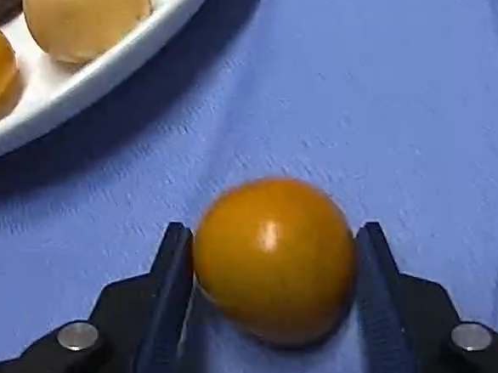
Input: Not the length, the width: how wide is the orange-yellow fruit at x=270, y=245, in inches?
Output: 1.5
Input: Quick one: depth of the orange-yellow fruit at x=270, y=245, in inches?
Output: 4.2
